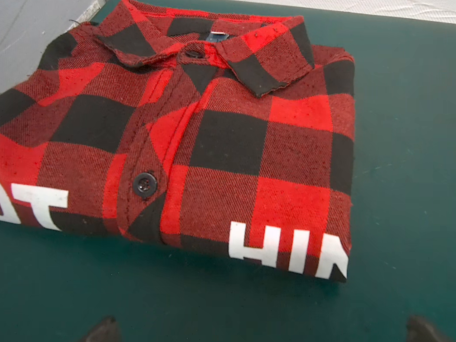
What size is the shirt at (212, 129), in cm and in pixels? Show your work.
True size ≈ 22.0 cm
Opposite edges: (3, 92), (353, 154)
Apparent size = √((353 − 3)² + (154 − 92)²) = 355 px
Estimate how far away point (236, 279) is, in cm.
16.7
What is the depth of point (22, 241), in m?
0.179
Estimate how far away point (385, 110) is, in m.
0.253
